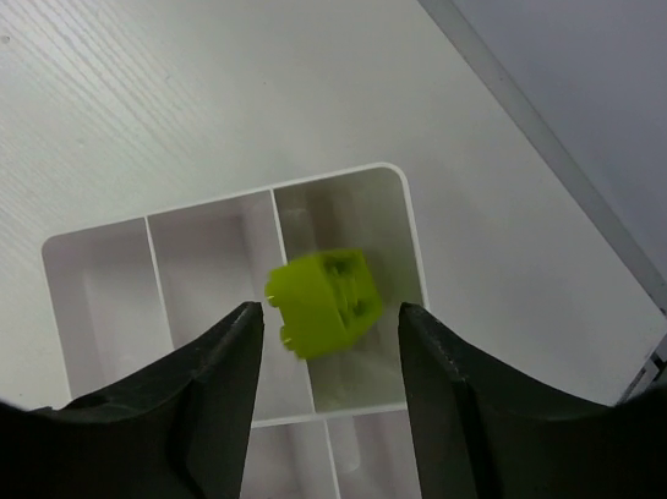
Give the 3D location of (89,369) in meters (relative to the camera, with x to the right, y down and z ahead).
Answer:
(-0.128, 0.064, 0.252)

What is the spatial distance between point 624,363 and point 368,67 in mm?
314

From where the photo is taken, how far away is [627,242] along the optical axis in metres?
0.405

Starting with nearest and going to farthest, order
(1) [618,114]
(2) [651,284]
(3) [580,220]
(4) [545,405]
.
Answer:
1. (4) [545,405]
2. (1) [618,114]
3. (3) [580,220]
4. (2) [651,284]

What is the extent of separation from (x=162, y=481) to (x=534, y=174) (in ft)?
1.168

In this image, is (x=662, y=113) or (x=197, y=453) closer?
(x=197, y=453)

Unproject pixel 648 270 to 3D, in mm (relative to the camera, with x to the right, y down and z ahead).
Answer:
(272, 18, 416)

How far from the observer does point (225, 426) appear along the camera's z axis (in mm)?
102

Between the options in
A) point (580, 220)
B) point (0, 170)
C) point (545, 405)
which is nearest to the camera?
point (545, 405)

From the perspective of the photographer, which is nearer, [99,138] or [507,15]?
[99,138]

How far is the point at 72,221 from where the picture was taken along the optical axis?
270 millimetres

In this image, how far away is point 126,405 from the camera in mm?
73

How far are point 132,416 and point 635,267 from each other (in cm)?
44.7

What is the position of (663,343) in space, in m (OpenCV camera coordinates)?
(0.293, 0.083, 0.426)

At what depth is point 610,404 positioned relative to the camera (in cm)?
39.2

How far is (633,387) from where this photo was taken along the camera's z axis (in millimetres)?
407

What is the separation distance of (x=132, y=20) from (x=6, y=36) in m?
0.067

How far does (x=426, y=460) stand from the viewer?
10.5 centimetres

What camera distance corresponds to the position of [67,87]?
0.876 feet

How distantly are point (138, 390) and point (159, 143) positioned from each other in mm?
230

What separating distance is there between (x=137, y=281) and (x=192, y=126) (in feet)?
0.321

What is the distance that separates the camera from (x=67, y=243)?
212 mm

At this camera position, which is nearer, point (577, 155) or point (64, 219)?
point (64, 219)
